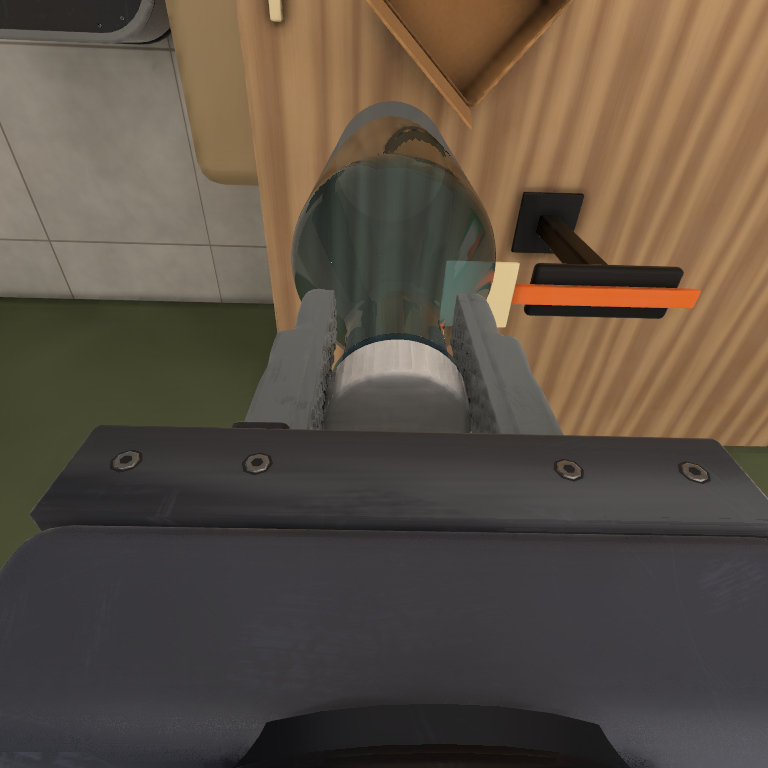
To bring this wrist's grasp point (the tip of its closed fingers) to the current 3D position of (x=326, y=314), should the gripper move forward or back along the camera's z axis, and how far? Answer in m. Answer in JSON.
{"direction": "back", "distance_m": 0.021}

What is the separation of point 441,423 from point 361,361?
2.8cm

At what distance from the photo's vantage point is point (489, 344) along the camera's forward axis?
0.417 ft

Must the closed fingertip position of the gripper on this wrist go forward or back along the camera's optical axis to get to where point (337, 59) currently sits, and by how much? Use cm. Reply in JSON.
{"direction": "forward", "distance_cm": 39.4}

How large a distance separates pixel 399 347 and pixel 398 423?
21 millimetres

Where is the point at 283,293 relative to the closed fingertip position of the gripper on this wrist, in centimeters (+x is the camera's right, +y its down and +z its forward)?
(-17.1, -12.6, 58.4)

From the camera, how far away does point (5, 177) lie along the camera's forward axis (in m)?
1.297

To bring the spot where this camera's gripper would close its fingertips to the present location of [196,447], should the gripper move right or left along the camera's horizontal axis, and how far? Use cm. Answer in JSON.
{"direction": "left", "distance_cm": 3.5}

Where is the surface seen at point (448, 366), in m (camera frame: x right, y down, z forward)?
(0.018, -0.005, 0.126)

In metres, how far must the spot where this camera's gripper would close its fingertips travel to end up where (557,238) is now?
0.524

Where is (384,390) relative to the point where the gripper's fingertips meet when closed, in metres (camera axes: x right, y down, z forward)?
(-0.004, 0.026, -0.045)

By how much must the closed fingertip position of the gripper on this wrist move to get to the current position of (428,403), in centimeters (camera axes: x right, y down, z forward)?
(0.8, 3.0, -4.3)

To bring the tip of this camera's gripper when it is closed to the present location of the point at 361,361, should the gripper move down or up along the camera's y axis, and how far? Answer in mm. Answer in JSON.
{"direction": "down", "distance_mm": 18}

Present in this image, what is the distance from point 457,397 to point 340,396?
1.22 inches

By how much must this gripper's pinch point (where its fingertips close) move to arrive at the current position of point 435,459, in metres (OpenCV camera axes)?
(0.005, 0.037, -0.088)

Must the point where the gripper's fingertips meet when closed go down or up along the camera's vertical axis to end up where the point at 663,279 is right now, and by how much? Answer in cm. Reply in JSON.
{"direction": "up", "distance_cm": 8.7}

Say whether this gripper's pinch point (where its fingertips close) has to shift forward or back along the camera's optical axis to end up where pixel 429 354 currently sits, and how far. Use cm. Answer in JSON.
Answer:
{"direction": "back", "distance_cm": 3.8}

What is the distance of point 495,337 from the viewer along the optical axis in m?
0.131

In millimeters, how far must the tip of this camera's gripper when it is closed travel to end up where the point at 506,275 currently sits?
332

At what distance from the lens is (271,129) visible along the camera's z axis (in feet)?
1.974
